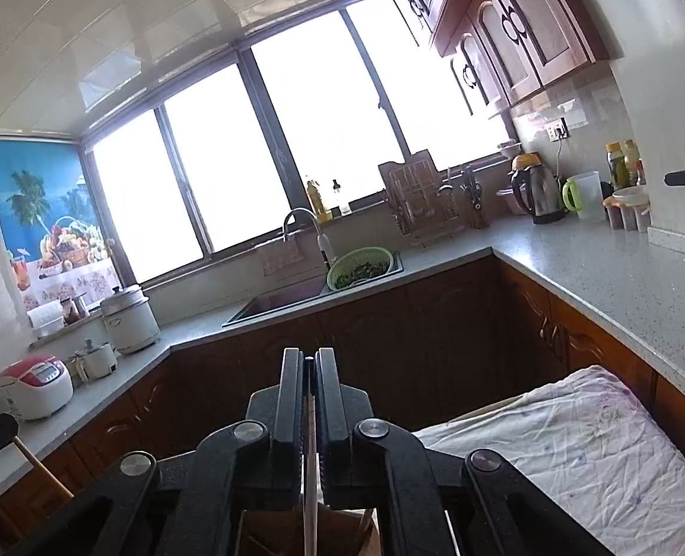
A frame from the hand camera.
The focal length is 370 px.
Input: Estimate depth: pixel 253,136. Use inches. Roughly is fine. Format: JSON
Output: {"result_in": 79}
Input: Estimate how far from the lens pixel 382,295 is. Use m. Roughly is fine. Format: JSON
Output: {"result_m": 1.35}
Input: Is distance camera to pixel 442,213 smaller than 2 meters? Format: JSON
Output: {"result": true}
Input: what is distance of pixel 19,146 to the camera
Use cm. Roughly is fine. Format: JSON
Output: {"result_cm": 143}
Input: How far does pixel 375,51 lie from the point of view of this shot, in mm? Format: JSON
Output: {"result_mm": 1817}
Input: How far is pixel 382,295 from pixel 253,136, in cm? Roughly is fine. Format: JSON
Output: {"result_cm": 130}
